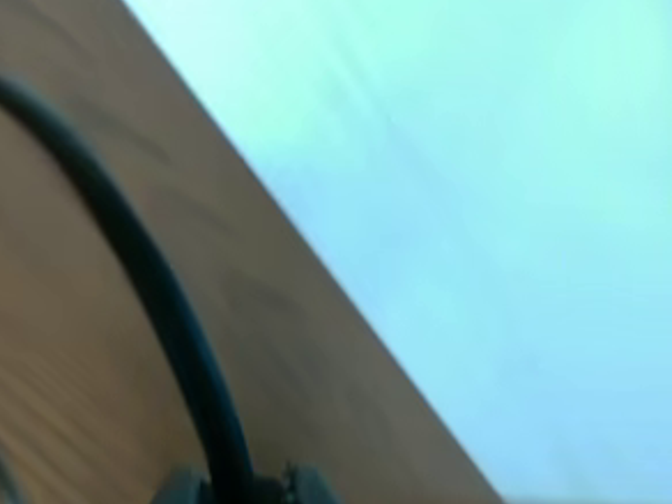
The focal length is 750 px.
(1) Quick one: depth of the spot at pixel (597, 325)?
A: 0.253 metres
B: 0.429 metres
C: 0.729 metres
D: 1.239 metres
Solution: C
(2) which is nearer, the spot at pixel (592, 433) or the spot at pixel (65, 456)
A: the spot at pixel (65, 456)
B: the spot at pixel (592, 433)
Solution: A
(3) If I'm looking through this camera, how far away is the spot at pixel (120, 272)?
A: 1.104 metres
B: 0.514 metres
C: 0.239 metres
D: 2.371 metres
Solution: B
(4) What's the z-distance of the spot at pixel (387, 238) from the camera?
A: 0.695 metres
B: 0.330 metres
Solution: A
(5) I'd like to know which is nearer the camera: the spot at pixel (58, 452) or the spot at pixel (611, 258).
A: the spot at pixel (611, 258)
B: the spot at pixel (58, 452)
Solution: B
